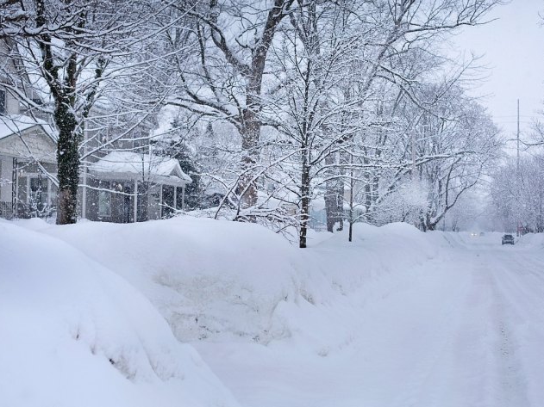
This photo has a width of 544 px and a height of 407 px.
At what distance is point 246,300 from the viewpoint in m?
6.18

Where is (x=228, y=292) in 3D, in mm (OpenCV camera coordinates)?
(-545, 1139, 6154)

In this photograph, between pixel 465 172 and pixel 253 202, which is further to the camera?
pixel 465 172

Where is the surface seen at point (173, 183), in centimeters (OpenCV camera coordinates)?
(-598, -121, 2971)

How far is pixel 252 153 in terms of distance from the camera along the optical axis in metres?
12.3

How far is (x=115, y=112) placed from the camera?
39.2ft

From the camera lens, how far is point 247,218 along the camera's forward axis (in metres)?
10.0

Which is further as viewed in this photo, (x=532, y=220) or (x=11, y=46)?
(x=532, y=220)

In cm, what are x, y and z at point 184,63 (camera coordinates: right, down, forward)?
(-238, -382, 1322)

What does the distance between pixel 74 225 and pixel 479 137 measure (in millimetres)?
33313

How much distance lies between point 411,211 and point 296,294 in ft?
83.4

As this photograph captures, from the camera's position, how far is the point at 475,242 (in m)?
60.1

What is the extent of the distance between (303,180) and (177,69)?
13.5 feet

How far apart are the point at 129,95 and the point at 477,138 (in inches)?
1163

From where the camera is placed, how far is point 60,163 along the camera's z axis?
9326 millimetres

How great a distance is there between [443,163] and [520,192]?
2454 centimetres

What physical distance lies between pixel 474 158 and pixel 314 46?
23136mm

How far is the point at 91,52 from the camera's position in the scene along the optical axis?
24.2ft

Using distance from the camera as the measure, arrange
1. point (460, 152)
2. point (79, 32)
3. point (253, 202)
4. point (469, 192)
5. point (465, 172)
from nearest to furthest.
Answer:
1. point (79, 32)
2. point (253, 202)
3. point (460, 152)
4. point (465, 172)
5. point (469, 192)

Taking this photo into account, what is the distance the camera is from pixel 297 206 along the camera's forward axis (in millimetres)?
11383

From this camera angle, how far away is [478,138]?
112ft

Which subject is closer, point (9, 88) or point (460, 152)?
point (9, 88)

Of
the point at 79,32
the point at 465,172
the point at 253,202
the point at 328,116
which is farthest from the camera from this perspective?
the point at 465,172
